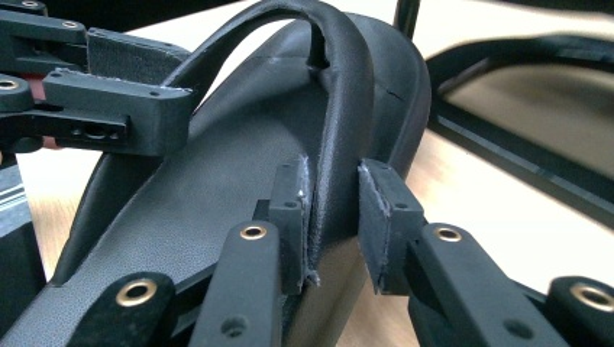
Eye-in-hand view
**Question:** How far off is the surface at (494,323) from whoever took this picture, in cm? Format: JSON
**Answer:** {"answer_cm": 4.7}

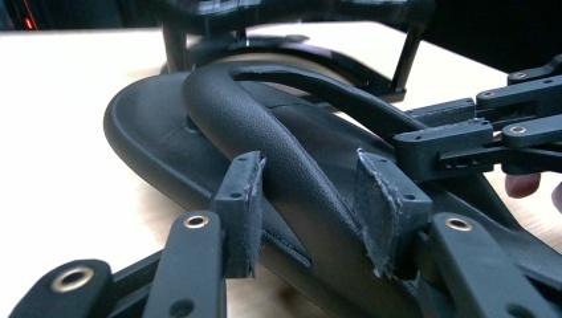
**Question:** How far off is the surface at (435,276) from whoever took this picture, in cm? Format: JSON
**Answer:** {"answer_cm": 6.3}

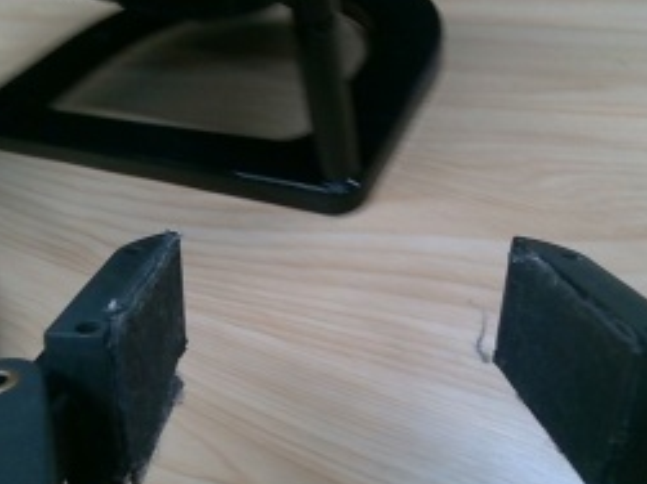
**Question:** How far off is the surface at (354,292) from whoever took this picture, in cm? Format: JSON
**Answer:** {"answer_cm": 20.3}

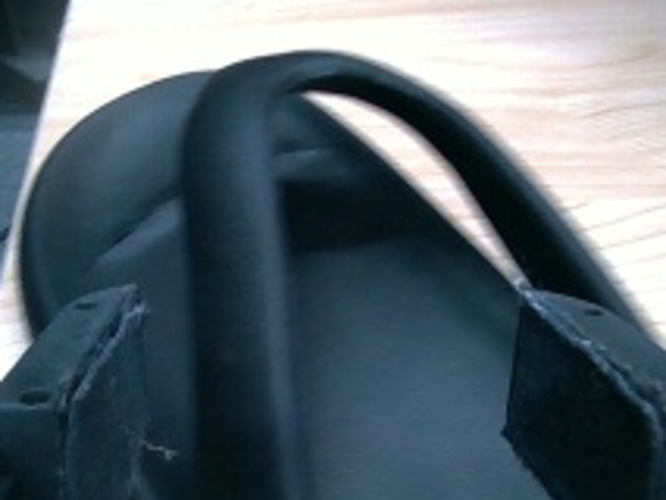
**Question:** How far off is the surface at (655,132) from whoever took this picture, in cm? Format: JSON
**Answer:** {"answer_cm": 26.4}

